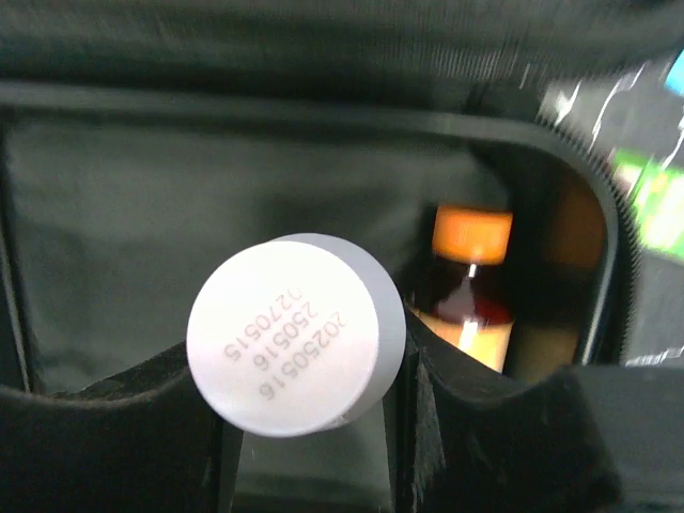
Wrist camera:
> Tell me whether pixel (184,28) is closer to the camera than pixel (610,224). Reply YES or NO.
YES
> Which has the larger depth value, pixel (312,295) or pixel (564,413)?
pixel (312,295)
> Estimate how far from the lens pixel (574,93) is. [cm]
17.6 centimetres
> Pixel (324,214) or pixel (280,336), which one's closer?
pixel (280,336)
> distance pixel (574,93) and pixel (184,28)
[cm]
15.9 centimetres
> Pixel (324,214) and pixel (312,295): distance? [cm]
11.8 centimetres
